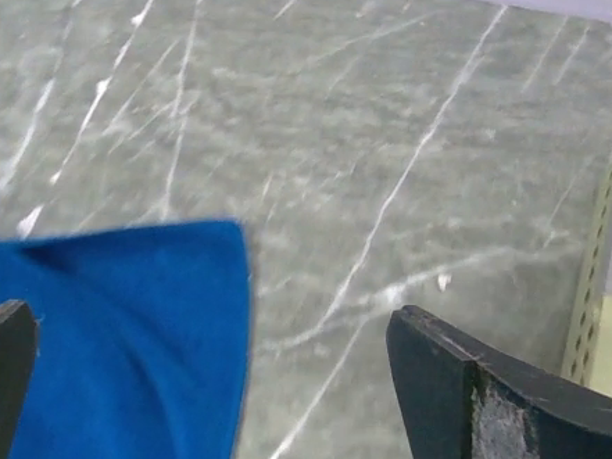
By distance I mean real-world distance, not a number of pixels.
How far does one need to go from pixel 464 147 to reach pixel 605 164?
0.09 metres

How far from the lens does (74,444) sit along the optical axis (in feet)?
0.98

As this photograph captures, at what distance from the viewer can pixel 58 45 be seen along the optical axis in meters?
0.45

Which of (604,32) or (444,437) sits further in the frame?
(604,32)

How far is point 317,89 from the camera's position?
1.447 ft

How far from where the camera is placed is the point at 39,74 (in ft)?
1.42

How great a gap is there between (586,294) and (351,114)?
7.38 inches

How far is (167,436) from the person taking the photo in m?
0.31

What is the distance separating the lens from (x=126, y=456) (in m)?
0.30

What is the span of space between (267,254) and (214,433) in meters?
0.11

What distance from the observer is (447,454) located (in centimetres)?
10.8

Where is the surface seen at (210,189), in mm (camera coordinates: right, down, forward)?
(-64, -26, 392)

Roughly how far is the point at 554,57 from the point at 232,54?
0.24 meters

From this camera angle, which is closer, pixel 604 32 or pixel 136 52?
pixel 136 52

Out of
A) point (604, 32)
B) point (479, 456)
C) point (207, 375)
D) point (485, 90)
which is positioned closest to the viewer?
point (479, 456)

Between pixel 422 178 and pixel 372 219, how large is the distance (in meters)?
0.05

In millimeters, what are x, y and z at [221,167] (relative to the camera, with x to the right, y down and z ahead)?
(-58, -42, 402)

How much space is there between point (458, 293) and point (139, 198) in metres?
0.21

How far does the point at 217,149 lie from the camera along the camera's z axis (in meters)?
0.41

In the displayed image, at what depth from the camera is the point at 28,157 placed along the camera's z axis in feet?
1.30

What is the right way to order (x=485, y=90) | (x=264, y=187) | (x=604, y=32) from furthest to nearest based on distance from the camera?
(x=604, y=32) → (x=485, y=90) → (x=264, y=187)

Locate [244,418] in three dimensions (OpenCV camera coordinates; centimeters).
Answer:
(-3.4, 10.2, 32.1)

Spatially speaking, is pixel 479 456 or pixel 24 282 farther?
pixel 24 282
